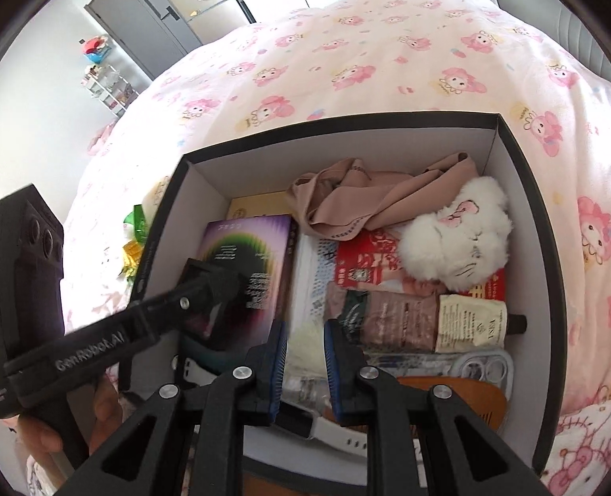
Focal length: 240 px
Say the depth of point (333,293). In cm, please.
17 centimeters
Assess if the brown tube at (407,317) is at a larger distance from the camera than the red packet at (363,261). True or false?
false
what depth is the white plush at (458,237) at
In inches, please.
5 inches
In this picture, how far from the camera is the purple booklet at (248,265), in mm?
212 millimeters
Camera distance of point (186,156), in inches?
9 inches
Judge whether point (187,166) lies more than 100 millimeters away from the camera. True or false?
true
